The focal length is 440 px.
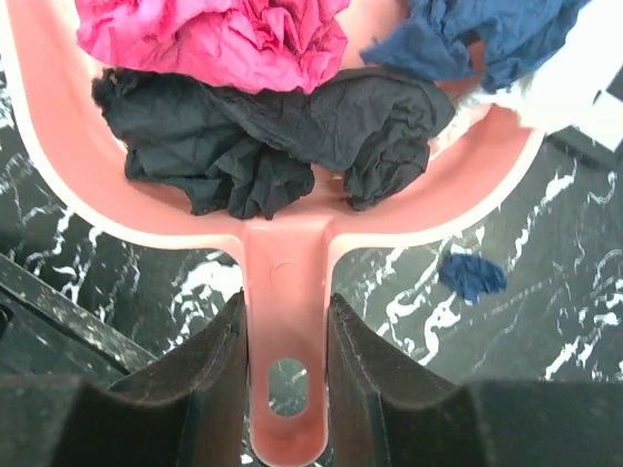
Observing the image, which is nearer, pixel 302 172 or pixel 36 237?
pixel 302 172

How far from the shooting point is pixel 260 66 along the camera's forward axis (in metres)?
0.10

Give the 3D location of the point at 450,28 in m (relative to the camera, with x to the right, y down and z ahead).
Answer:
(0.036, -0.053, 0.115)

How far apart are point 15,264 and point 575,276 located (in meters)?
0.55

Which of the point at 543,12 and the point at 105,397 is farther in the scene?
the point at 543,12

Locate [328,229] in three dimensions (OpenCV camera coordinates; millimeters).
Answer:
(5, -1, 130)

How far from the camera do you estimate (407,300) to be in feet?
1.39

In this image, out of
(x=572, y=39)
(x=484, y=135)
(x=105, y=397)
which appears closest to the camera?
(x=105, y=397)

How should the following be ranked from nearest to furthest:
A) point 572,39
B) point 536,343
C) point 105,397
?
point 105,397 < point 572,39 < point 536,343

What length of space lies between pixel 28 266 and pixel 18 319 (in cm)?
5.8

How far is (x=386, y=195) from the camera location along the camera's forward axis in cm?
13.1

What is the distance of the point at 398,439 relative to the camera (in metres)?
0.05

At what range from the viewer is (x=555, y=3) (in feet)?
0.35

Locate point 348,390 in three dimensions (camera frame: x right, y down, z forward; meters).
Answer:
(0.007, 0.028, 0.079)

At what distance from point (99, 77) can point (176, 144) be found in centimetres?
3.9

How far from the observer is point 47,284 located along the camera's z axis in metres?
0.43

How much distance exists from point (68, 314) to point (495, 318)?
0.42 m

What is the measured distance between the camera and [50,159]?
0.11 m

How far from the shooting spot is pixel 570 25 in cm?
10.8

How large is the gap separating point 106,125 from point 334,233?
83 millimetres

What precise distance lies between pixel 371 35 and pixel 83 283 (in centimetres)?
40.0

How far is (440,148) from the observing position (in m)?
0.14

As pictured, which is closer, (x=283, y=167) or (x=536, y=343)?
(x=283, y=167)
